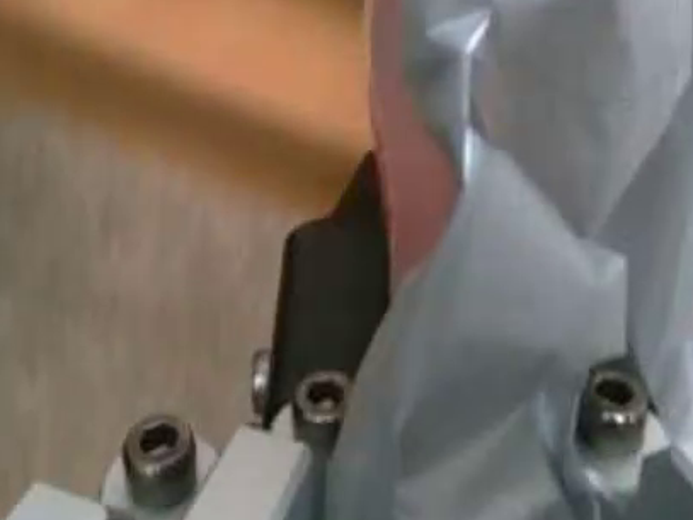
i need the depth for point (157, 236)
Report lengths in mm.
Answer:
454
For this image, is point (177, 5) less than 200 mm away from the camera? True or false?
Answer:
False.
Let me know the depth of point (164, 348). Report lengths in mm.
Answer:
430
